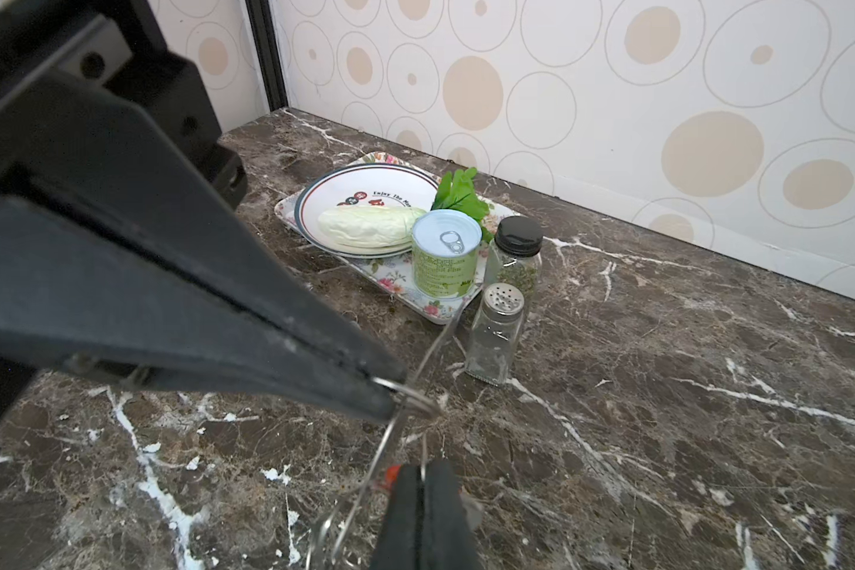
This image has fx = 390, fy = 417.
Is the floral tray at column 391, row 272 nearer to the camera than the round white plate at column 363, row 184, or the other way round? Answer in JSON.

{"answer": "floral tray"}

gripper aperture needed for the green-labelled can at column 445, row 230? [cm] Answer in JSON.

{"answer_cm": 6.6}

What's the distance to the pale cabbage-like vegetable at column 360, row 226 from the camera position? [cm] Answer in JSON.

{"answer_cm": 45.7}

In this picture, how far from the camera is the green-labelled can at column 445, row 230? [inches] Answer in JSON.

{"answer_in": 16.7}

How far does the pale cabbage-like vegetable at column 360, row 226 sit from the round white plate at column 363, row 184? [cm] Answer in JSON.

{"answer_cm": 14.0}

